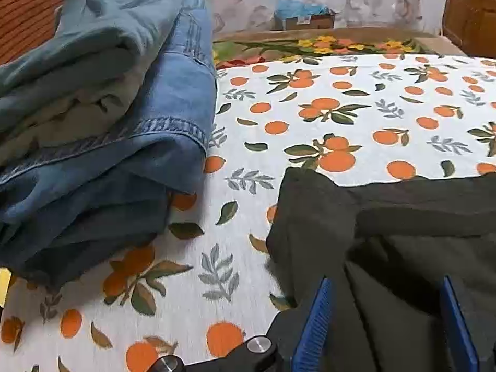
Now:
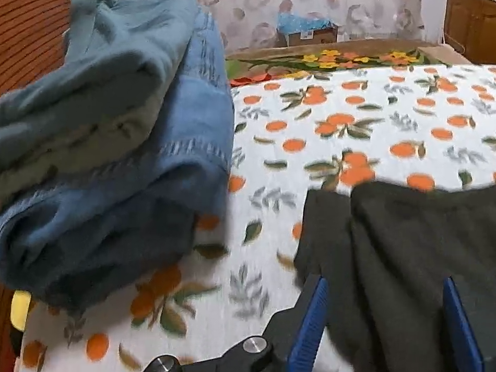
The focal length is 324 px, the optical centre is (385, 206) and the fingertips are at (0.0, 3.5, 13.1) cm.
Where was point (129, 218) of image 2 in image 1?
[104, 194]
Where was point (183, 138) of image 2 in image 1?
[161, 115]
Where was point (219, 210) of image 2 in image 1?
[194, 189]
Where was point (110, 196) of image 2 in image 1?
[87, 172]
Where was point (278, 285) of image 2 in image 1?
[248, 267]
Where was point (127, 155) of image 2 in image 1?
[105, 131]
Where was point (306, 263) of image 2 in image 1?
[278, 246]
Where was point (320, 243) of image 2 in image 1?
[295, 226]
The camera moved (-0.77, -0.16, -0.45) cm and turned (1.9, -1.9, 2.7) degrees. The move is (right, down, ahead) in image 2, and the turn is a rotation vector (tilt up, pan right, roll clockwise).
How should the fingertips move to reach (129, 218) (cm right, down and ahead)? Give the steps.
Same point in image 1: (104, 194)
Lens distortion: too large to triangulate
Depth: about 12.6 cm
Right of the camera: about -13.0 cm
Down from the camera: about 0.6 cm
From the fingertips = (right, down, depth) - fingertips = (-13.0, 0.6, 12.6) - (0.0, 3.5, 13.1) = (-13.0, -2.9, -0.5) cm
Between the fingers? no
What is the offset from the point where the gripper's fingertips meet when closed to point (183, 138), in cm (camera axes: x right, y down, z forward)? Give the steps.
Same point in image 1: (161, 115)
Lens distortion: too large to triangulate
Depth: about 14.0 cm
Right of the camera: about -10.4 cm
Down from the camera: about -3.5 cm
From the fingertips = (right, down, depth) - fingertips = (-10.4, -3.5, 14.0) - (0.0, 3.5, 13.1) = (-10.4, -7.0, 0.9) cm
Between the fingers? no
